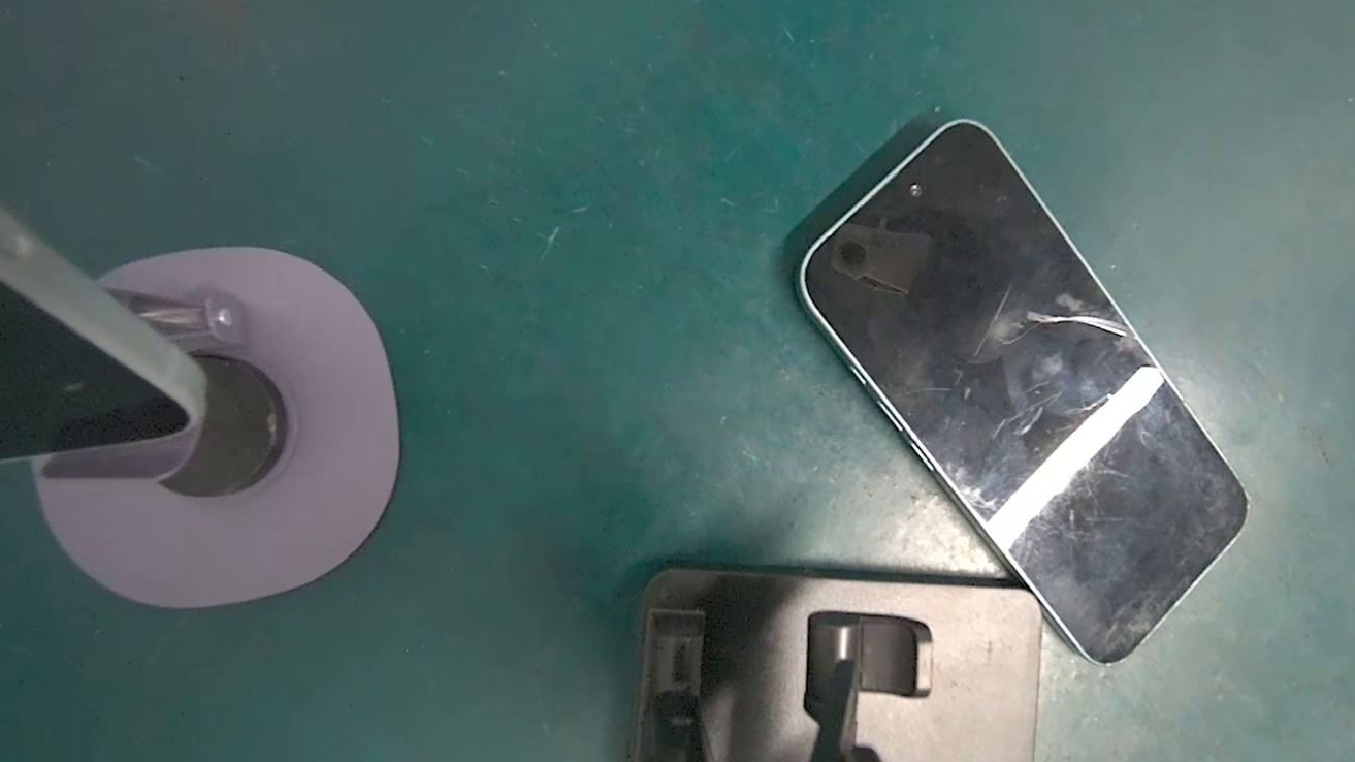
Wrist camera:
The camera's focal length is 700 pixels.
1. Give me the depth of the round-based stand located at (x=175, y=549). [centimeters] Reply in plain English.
17.3 centimeters or so.
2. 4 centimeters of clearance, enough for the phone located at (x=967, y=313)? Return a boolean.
False
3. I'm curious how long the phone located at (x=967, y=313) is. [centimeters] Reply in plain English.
Around 14.5 centimeters, longest side.
